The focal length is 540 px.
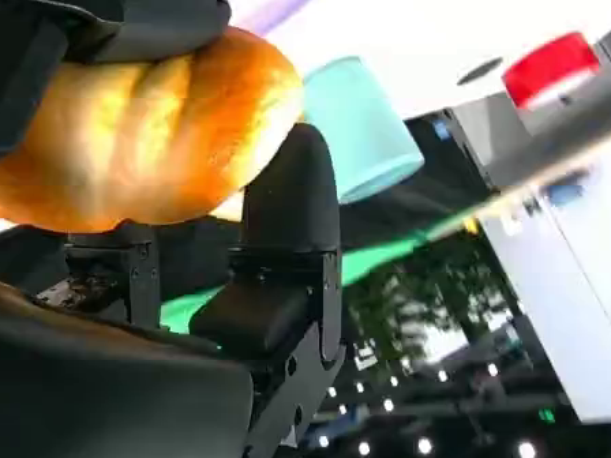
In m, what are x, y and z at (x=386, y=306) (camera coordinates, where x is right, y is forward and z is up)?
(0.607, 4.118, -0.586)

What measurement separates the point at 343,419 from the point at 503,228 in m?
2.932

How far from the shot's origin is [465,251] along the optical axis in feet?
13.779

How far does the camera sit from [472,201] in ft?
3.411

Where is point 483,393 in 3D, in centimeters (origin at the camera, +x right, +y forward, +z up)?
(144.1, 445.8, -134.3)

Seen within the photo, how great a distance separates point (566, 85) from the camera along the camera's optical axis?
62.2cm

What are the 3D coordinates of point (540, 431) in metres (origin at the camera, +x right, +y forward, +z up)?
(1.772, 4.160, -1.538)

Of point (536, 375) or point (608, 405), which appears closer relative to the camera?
point (608, 405)

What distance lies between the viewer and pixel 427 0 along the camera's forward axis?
15.12 inches

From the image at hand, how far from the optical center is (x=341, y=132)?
398 millimetres

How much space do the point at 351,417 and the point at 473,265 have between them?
1.746m

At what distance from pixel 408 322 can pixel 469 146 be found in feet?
10.457

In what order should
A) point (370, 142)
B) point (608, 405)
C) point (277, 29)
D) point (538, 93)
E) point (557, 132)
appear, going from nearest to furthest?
point (277, 29)
point (370, 142)
point (538, 93)
point (557, 132)
point (608, 405)

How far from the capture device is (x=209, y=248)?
0.810 meters

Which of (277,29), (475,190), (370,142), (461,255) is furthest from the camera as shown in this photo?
(461,255)

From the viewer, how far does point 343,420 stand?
477.9 centimetres

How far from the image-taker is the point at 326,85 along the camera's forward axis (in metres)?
0.407

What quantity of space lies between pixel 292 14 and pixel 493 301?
166.18 inches

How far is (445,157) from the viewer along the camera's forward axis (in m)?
1.054

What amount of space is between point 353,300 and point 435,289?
628 millimetres

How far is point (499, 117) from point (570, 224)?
565mm

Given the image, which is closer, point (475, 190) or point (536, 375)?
point (475, 190)
